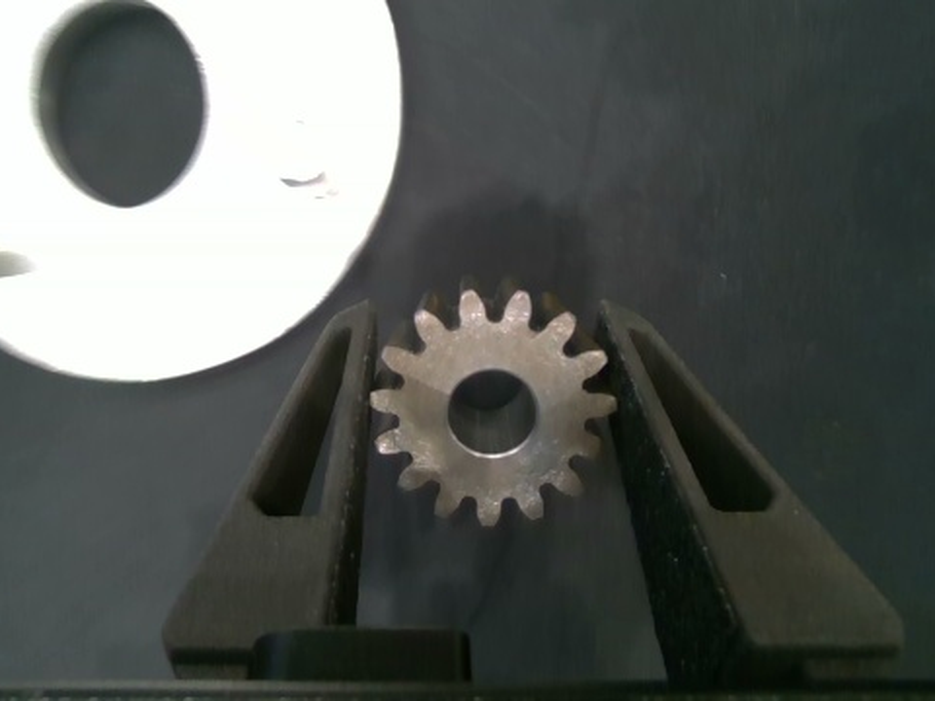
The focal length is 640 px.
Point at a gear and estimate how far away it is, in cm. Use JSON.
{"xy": [480, 429], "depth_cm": 11.8}
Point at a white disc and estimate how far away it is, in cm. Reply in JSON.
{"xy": [176, 281], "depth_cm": 16.2}
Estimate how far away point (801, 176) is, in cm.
14.9
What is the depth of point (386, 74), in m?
0.150
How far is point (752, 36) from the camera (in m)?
0.146
